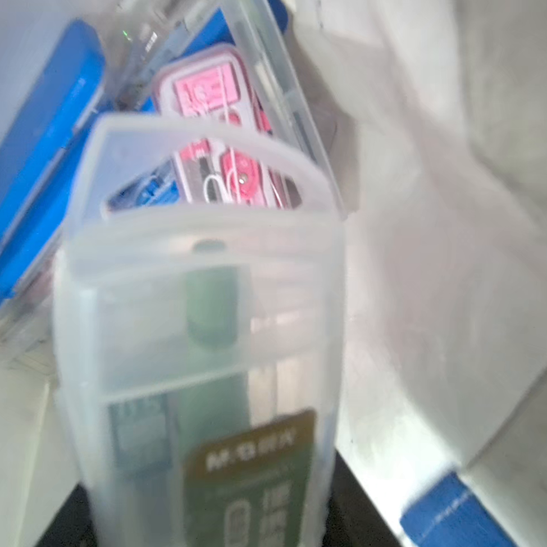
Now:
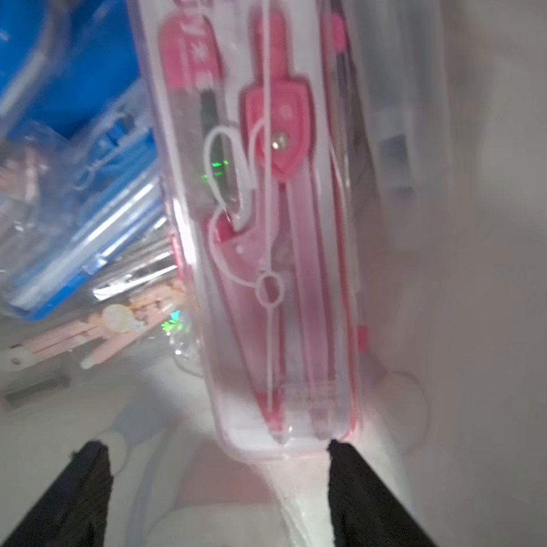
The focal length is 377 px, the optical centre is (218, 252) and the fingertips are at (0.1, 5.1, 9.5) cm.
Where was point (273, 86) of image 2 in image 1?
[235, 151]
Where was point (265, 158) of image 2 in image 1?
[236, 188]
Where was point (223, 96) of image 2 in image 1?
[211, 159]
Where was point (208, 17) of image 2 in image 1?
[198, 123]
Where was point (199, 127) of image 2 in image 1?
[199, 177]
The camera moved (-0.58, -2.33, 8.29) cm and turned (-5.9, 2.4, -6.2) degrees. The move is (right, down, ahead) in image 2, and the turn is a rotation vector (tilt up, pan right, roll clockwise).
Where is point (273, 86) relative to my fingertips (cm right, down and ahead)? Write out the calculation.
Same point in image 1: (235, 151)
Lens distortion: small
Without the rotation = (235, 151) rotated by (5.9, -2.4, 6.2) degrees = (233, 110)
Parallax in x = 233 − 273 = -40 px
Pixels from centre = 233 − 218 = 15 px
Depth = (focal length × move right − pixels from centre × move ahead) / parallax = (377 × (-0.58) − 15 × 8.29) / (-40) = (-218.66 − 124.35) / (-40) = -343.01 / (-40) = 8.6 cm
Right of the camera ≈ 1.2 cm
Down from the camera ≈ -3.5 cm
From the fingertips = (right, down, depth) − fingertips = (1.2, -3.5, 8.6) − (0.1, 5.1, 9.5) = (1.1, -8.6, -0.9) cm
Would closing now pinch that exact spot? no
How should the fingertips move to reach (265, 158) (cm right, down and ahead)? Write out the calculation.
Same point in image 1: (236, 188)
Lens distortion: small
Without the rotation = (236, 188) rotated by (5.9, -2.4, 6.2) degrees = (230, 149)
Parallax in x = 230 − 265 = -35 px
Pixels from centre = 230 − 218 = 12 px
Depth = (focal length × move right − pixels from centre × move ahead) / parallax = (377 × (-0.58) − 12 × 8.29) / (-35) = (-218.66 − 99.48) / (-35) = -318.14 / (-35) = 9.1 cm
Right of the camera ≈ 1.1 cm
Down from the camera ≈ -2.1 cm
From the fingertips = (right, down, depth) − fingertips = (1.1, -2.1, 9.1) − (0.1, 5.1, 9.5) = (1.0, -7.2, -0.4) cm
Would closing now pinch that exact spot? no
